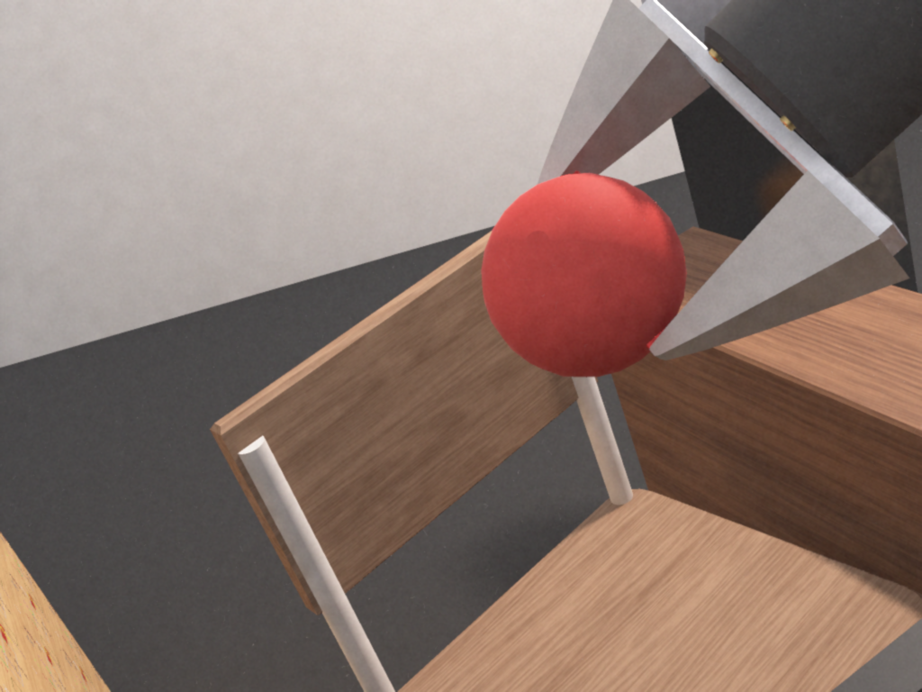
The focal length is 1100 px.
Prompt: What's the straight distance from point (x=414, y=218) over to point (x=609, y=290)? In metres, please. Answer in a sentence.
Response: The distance separating point (x=414, y=218) and point (x=609, y=290) is roughly 3.1 metres.

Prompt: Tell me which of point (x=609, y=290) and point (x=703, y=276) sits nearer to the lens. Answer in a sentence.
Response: Of point (x=609, y=290) and point (x=703, y=276), nearest the camera position is point (x=609, y=290).

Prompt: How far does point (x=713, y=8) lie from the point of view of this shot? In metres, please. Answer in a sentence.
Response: The camera sees point (x=713, y=8) at a depth of 1.4 metres.

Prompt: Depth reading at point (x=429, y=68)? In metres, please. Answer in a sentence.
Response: Along the camera's viewing axis, point (x=429, y=68) is 3.2 metres out.

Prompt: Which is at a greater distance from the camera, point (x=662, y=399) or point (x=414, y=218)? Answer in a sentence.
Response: Of the two, point (x=662, y=399) and point (x=414, y=218), the farther is point (x=414, y=218).

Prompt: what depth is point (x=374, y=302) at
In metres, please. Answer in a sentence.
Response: Point (x=374, y=302) has a depth from the camera of 3.2 metres.

